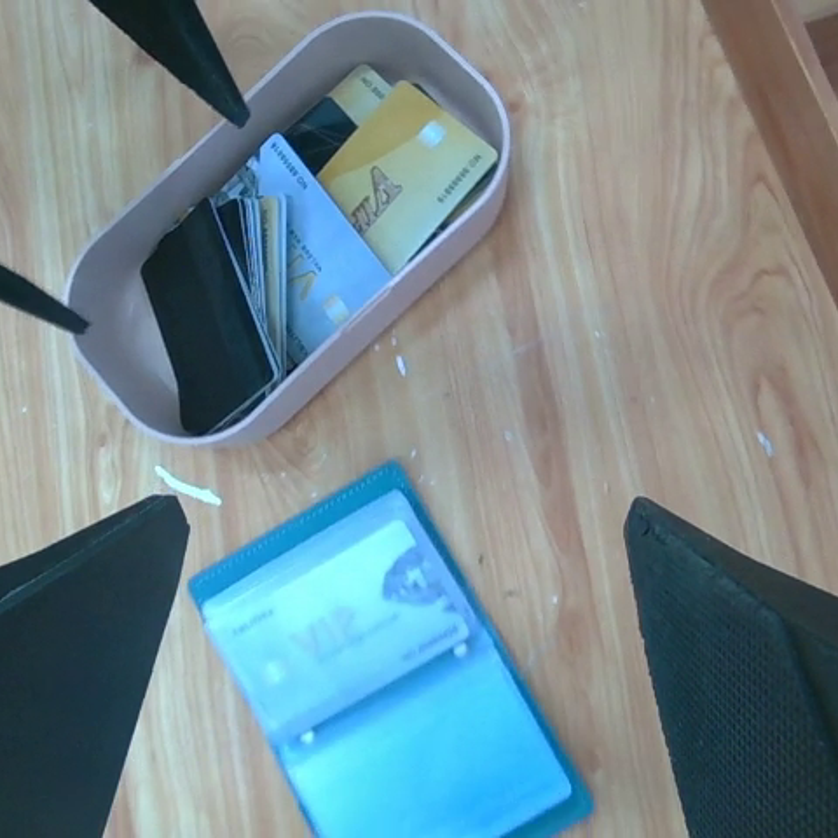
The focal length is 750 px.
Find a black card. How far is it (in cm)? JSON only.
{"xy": [199, 301], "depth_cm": 30.0}
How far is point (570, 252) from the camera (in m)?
0.32
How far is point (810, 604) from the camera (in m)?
0.09
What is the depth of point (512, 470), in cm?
31.2
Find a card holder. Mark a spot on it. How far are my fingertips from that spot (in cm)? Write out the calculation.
Where the fingertips would meet: pixel (396, 514), depth ≈ 14.9 cm
Card holder: pixel (430, 760), depth ≈ 29.1 cm
Forward = object depth - fingertip depth = 29.1 - 14.9 = 14.2 cm
Right of the fingertips ≈ 0.7 cm
Down from the fingertips ≈ 11.5 cm
Straight-line distance = √(forward² + right² + down²) = √(14.2² + 0.7² + 11.5²) = 18.3 cm
